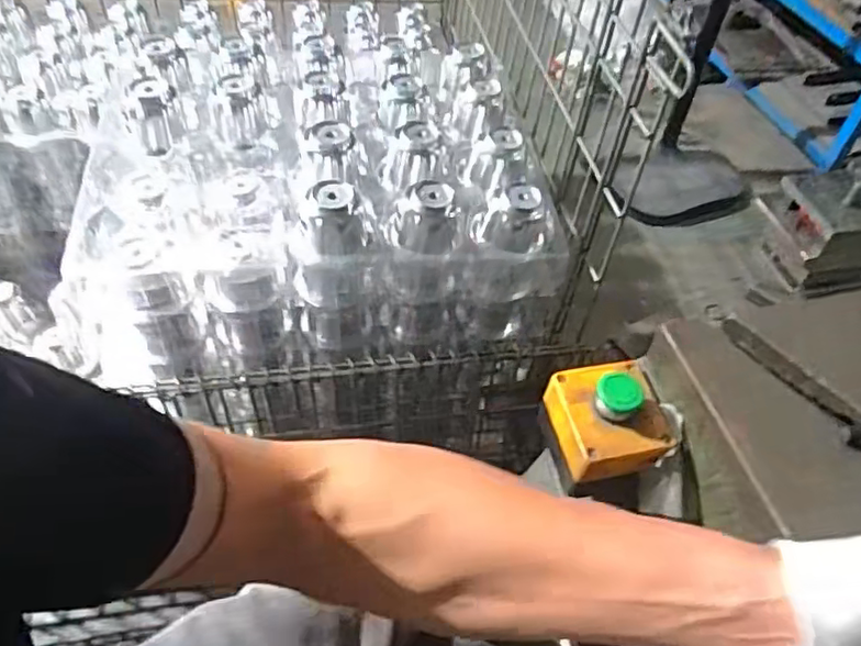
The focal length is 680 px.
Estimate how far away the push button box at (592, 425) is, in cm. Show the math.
Opposite edges: (551, 446), (671, 418)
True size ≈ 9.1 cm
Size in the image = √((671 - 551)² + (446 - 418)²) = 123 px
Distance from the camera = focal length × true size / size in the image = 680 × 9.1 / 123 = 50.3 cm
